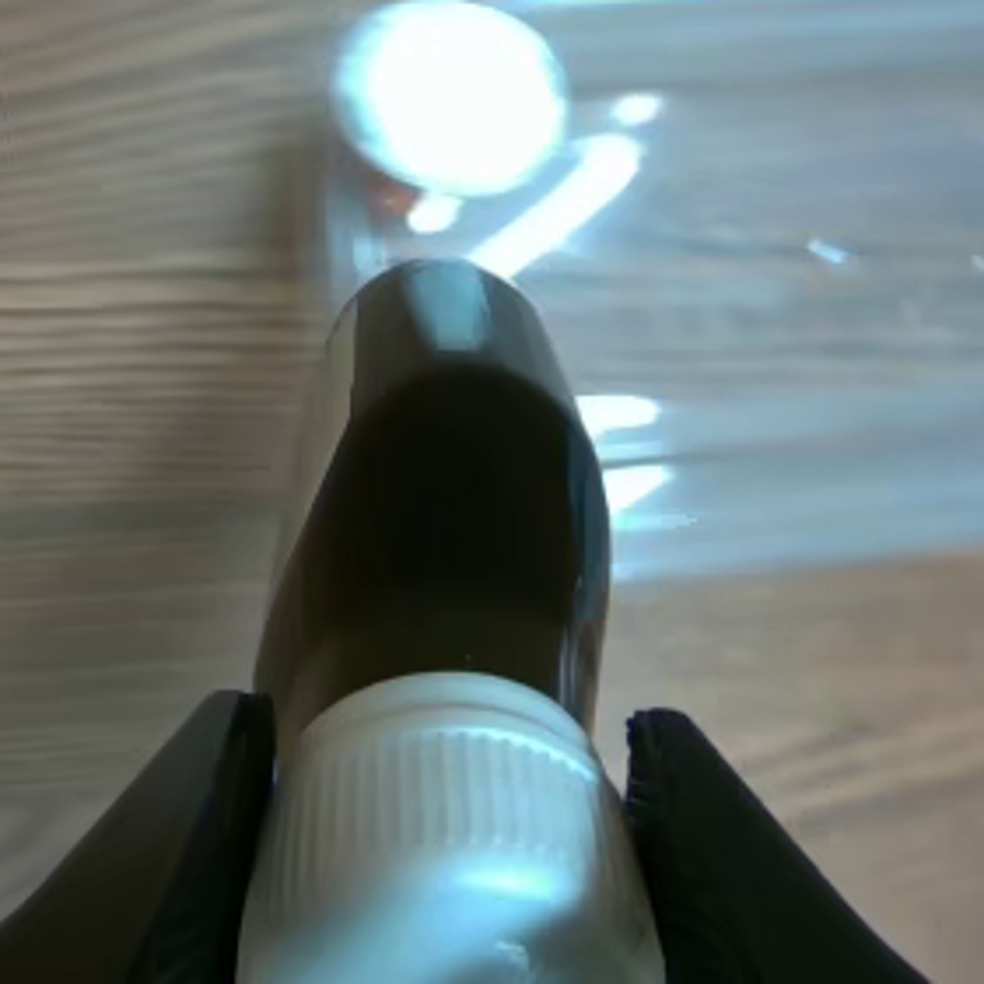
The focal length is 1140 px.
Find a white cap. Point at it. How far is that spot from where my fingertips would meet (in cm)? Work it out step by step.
Where the fingertips would meet: at (429, 758), depth ~ 9.5 cm
White cap: at (449, 873), depth ~ 7.0 cm
Forward = object depth - fingertip depth = 7.0 - 9.5 = -2.5 cm
Right of the fingertips ~ 0.1 cm
Down from the fingertips ~ -0.2 cm
Straight-line distance = sqrt(forward**2 + right**2 + down**2) = sqrt((-2.5)**2 + 0.1**2 + (-0.2)**2) = 2.5 cm
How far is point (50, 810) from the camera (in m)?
0.34
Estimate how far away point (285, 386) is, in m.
0.34
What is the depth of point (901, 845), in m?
0.37
